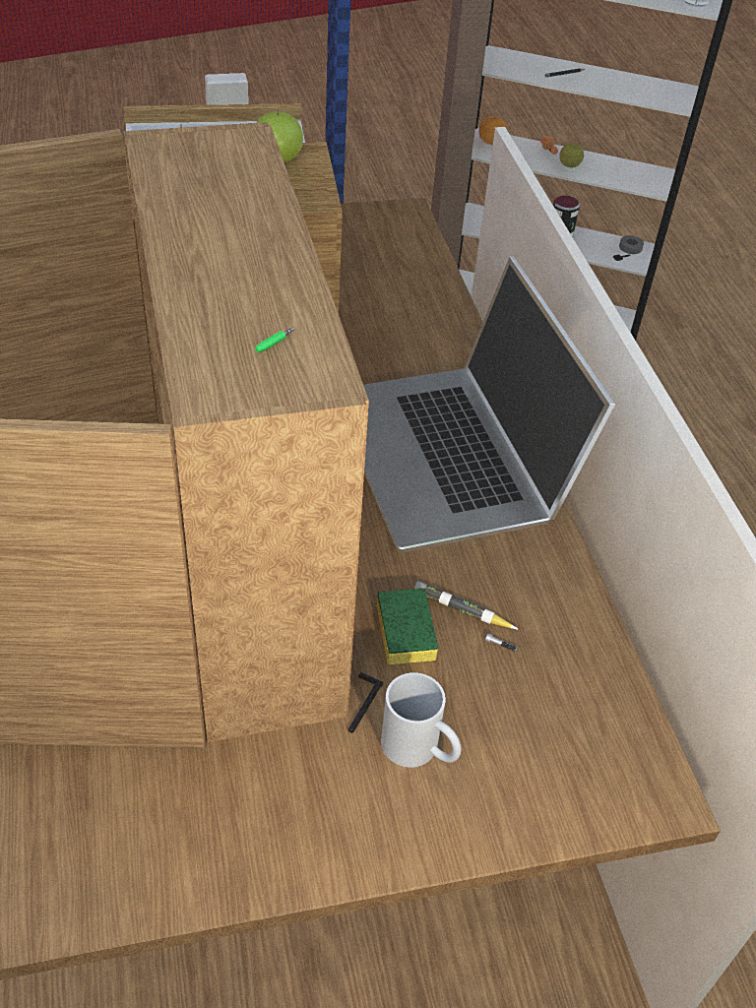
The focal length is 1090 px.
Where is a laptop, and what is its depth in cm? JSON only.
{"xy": [485, 429], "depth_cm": 170.5}
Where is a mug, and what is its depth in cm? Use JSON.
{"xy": [415, 735], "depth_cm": 124.9}
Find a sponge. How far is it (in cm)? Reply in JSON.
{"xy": [407, 626], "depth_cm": 140.6}
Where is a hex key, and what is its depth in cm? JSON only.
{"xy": [367, 700], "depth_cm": 135.3}
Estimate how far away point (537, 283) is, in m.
2.003
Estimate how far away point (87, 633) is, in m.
1.133
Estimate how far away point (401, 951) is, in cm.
193.5
